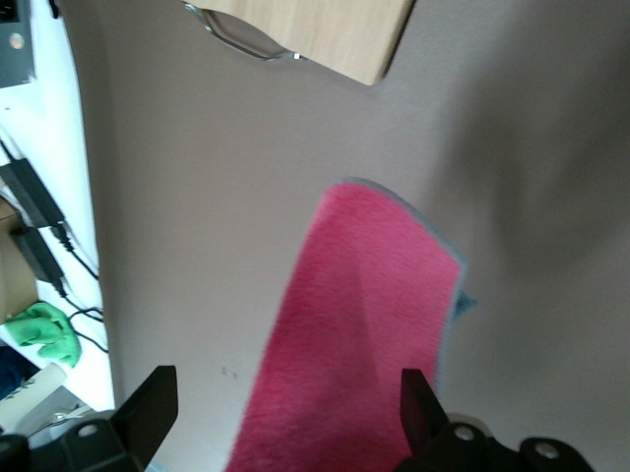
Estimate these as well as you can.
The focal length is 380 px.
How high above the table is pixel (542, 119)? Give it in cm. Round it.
0
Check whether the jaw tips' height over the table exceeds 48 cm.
no
